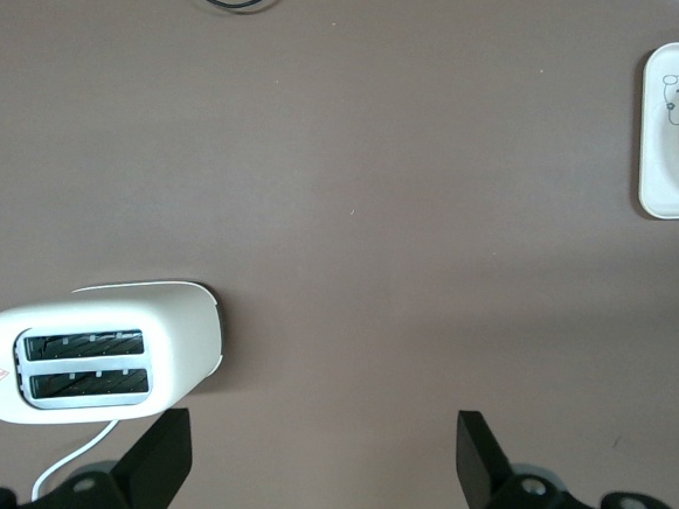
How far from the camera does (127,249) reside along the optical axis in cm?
62.6

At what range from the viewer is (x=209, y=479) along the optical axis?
636 mm

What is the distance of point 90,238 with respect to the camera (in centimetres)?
62.8

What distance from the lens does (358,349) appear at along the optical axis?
0.615 m

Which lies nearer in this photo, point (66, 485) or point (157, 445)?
point (66, 485)

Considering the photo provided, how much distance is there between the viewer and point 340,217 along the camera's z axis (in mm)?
608

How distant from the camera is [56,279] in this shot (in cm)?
63.4

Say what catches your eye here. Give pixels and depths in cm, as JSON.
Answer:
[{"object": "tray", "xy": [663, 145], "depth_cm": 57.4}, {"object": "toaster", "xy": [97, 368], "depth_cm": 48.8}]

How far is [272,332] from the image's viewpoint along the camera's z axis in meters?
0.621

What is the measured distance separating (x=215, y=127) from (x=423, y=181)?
0.285 m

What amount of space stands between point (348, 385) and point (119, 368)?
0.288 metres

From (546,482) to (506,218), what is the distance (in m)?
0.534

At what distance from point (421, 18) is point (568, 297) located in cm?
41.6

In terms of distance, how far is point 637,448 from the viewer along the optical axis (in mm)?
600

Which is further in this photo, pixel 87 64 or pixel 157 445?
pixel 87 64

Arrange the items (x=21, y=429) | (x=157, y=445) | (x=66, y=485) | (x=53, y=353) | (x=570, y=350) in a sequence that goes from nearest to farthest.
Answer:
(x=66, y=485) < (x=157, y=445) < (x=53, y=353) < (x=570, y=350) < (x=21, y=429)

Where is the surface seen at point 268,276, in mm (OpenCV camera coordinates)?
(-96, 30, 617)

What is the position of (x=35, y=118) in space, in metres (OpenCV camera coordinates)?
(-0.410, -0.184, 0.623)
